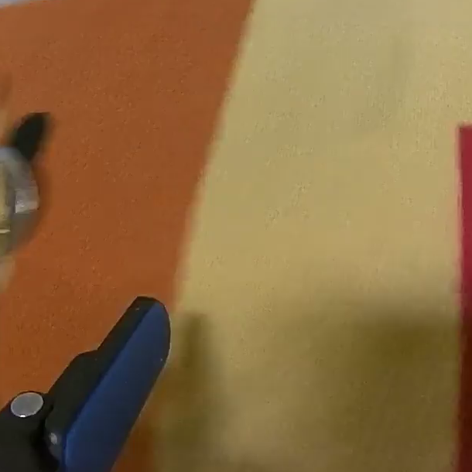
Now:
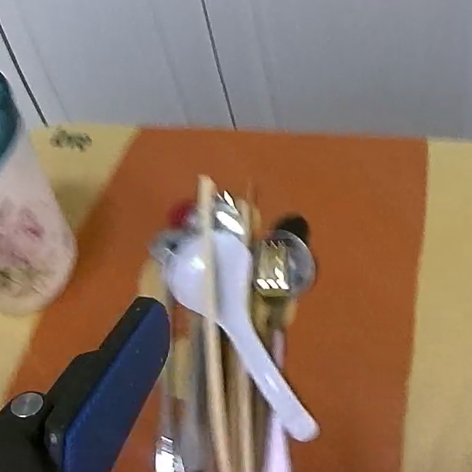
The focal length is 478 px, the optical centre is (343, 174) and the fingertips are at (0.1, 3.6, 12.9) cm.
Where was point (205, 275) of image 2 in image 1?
out of view
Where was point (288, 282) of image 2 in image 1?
out of view
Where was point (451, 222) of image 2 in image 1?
[275, 101]
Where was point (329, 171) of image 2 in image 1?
[104, 39]
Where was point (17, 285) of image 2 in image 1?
out of view
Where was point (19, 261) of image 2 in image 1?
out of view
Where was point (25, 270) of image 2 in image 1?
out of view
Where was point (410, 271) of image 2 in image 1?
[191, 190]
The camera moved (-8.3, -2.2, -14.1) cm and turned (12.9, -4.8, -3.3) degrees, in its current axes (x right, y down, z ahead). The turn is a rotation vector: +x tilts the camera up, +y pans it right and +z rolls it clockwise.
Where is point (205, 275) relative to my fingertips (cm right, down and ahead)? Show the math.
In image 1: out of view, so can't triangulate
Depth ≈ 27.3 cm
Right of the camera ≈ -8.3 cm
Down from the camera ≈ 6.1 cm
Offset = (right, down, depth) − fingertips = (-8.3, 6.1, 27.3) − (0.1, 3.6, 12.9) = (-8.4, 2.5, 14.4) cm
Between the fingers? no
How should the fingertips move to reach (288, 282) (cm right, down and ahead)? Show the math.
In image 1: out of view, so can't triangulate
Depth ≈ 28.3 cm
Right of the camera ≈ -3.3 cm
Down from the camera ≈ 6.6 cm
Offset = (right, down, depth) − fingertips = (-3.3, 6.6, 28.3) − (0.1, 3.6, 12.9) = (-3.4, 3.0, 15.4) cm
Between the fingers? no
